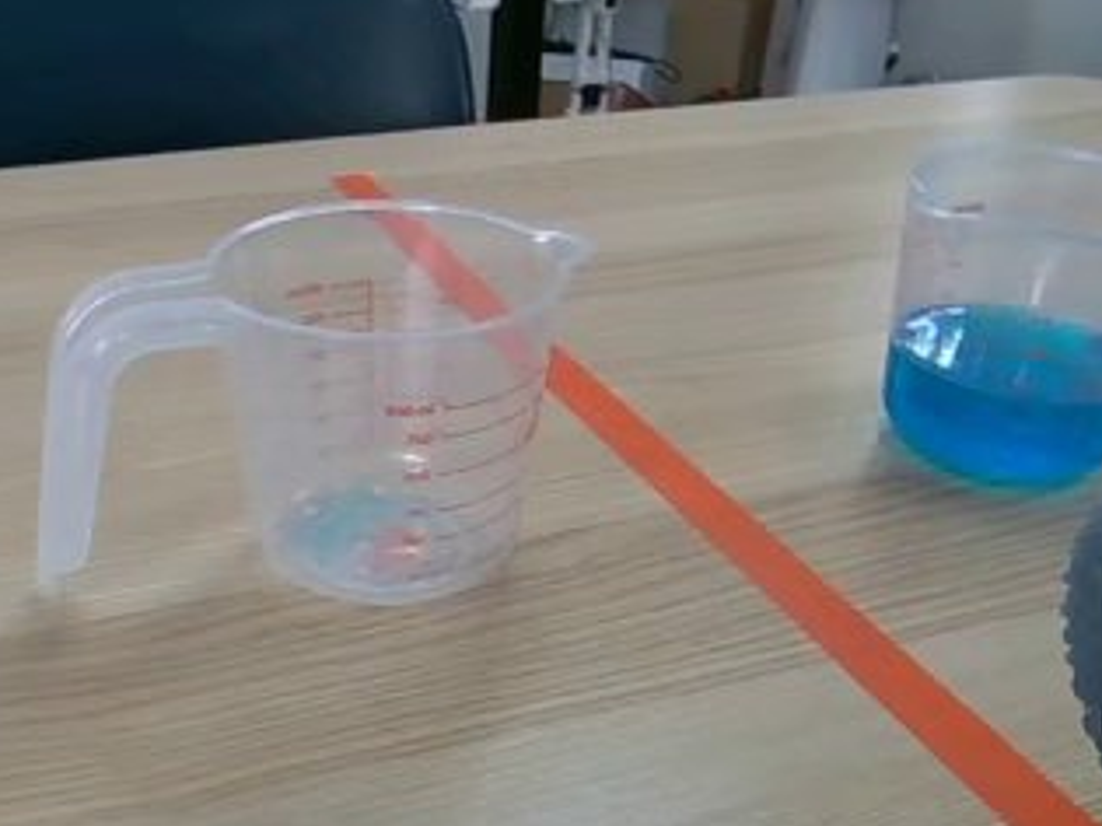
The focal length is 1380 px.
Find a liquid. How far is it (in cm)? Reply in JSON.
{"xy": [998, 390], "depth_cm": 41.4}
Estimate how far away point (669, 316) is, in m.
0.54
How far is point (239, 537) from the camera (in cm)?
40.1
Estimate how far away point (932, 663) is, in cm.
35.7
